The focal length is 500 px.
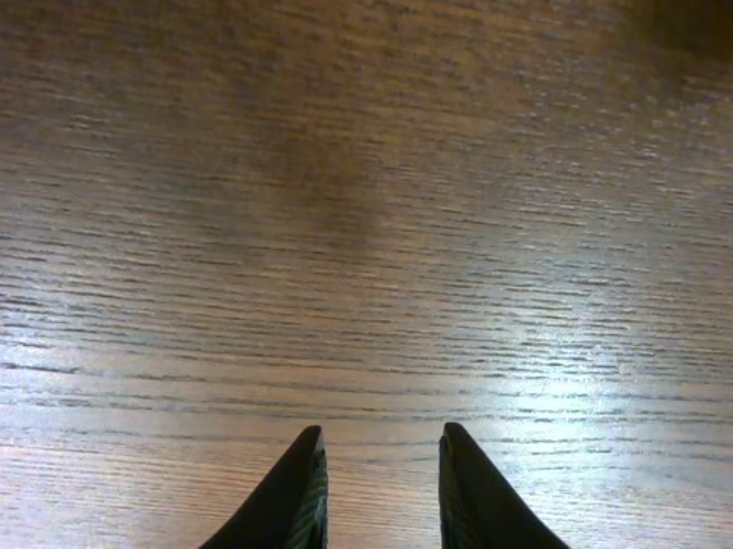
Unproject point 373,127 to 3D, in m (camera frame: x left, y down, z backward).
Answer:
(-0.001, -0.029, -0.097)

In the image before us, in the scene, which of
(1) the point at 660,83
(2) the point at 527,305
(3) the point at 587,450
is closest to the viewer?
(1) the point at 660,83

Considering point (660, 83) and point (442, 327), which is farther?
point (442, 327)

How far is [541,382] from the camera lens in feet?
0.42

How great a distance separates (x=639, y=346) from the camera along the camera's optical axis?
123mm

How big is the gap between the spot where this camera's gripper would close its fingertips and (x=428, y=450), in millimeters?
50

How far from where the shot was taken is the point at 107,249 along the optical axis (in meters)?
0.11

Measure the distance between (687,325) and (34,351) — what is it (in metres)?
0.16

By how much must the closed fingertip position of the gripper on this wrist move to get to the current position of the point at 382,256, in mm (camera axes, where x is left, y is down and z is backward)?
(0, -38, -16)

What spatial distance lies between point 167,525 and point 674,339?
0.514 ft

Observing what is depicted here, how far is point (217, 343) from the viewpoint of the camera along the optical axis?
0.12m

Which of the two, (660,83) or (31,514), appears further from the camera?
(31,514)

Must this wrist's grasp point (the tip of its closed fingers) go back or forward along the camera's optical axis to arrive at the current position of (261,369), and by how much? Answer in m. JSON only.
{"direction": "forward", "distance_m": 0.031}

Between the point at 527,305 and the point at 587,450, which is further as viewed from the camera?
the point at 587,450

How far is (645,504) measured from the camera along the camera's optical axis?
0.15 meters

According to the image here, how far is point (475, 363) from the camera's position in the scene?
0.12m

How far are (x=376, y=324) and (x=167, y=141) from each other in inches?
2.36

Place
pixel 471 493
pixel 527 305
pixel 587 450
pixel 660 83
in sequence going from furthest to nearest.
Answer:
pixel 587 450 > pixel 527 305 > pixel 660 83 > pixel 471 493

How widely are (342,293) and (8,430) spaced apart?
100 mm

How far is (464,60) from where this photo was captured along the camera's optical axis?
0.09 metres

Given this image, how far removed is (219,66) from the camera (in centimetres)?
9.2

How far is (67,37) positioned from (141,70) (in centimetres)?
1.3

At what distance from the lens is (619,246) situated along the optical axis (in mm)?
109

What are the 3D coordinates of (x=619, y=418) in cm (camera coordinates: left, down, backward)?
(-7.1, 4.0, -13.5)

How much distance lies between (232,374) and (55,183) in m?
0.06

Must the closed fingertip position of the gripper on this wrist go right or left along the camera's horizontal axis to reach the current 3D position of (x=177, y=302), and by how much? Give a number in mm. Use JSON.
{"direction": "left", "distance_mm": 47}

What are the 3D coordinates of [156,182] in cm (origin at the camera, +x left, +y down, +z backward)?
(4.3, -1.9, -10.3)
